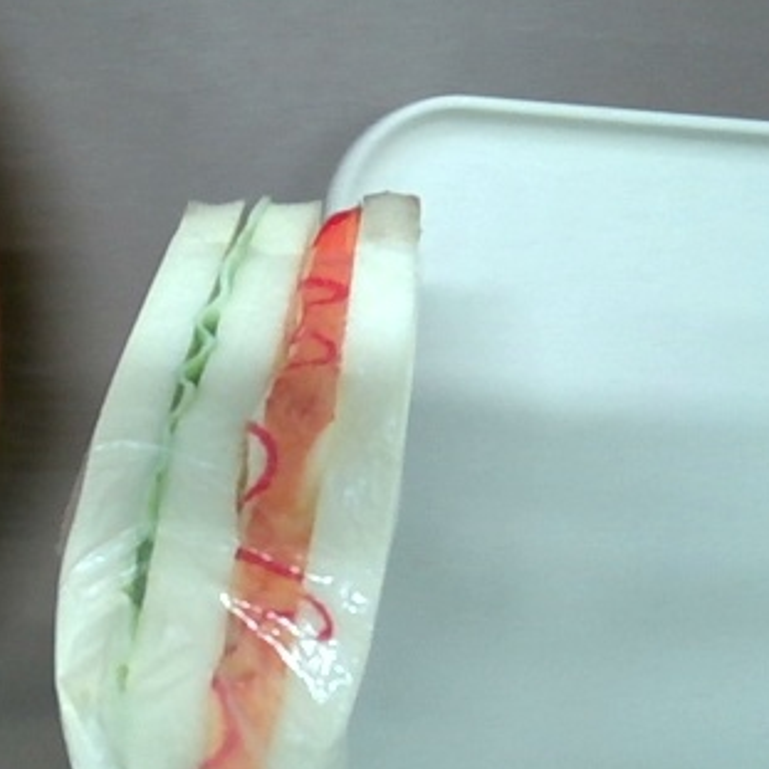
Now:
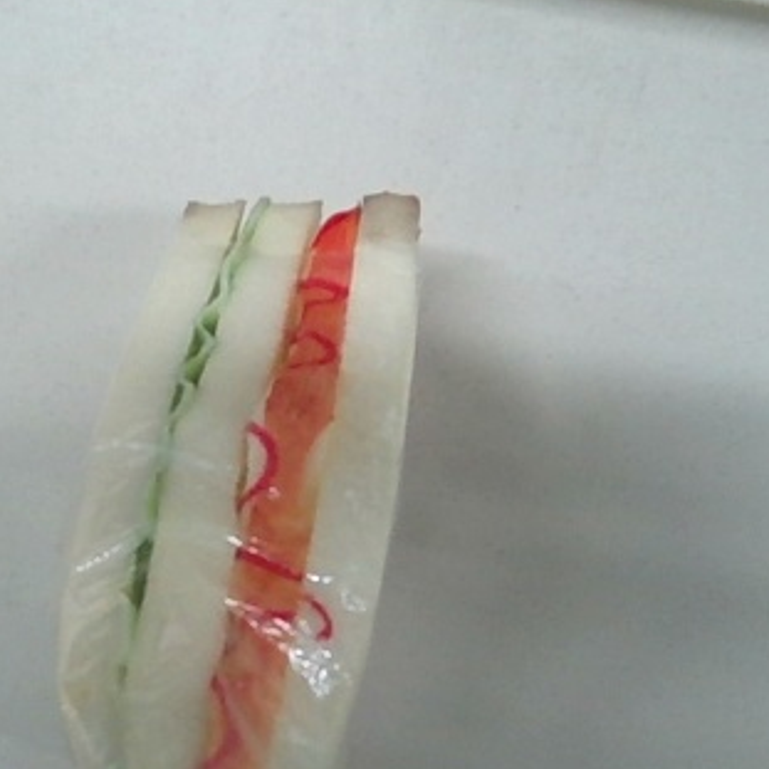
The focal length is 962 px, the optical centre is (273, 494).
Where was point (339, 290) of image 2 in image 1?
moved
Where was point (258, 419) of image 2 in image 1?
moved
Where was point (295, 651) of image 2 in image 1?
moved
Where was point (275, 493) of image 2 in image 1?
moved
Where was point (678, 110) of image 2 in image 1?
out of view
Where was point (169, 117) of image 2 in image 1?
[759, 290]
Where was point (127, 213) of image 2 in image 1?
[715, 369]
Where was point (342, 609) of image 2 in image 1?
moved
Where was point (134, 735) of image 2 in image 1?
moved
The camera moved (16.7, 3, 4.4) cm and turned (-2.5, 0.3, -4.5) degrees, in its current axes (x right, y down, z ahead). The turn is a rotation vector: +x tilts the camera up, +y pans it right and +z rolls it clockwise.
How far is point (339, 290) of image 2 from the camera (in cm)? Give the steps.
Same point in image 1: it moved, so can't triangulate
Estimated depth ≈ 16.9 cm
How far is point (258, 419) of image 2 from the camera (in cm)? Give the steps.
Same point in image 1: it moved, so can't triangulate
Estimated depth ≈ 15.4 cm
